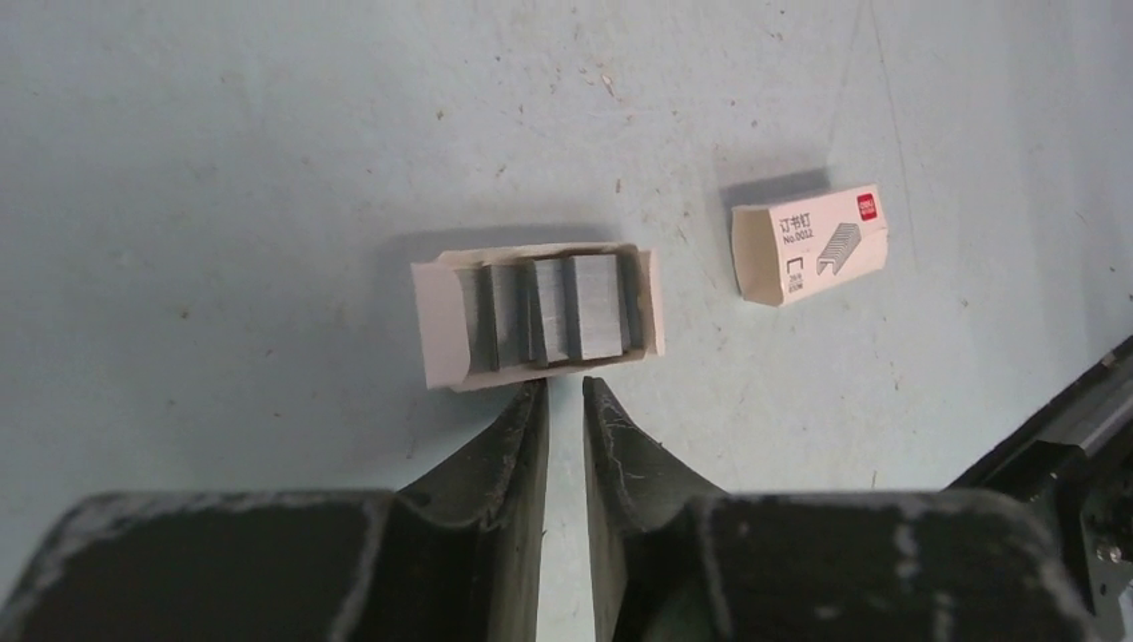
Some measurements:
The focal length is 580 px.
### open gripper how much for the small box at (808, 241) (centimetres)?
2.9

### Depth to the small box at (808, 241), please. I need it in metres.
0.176

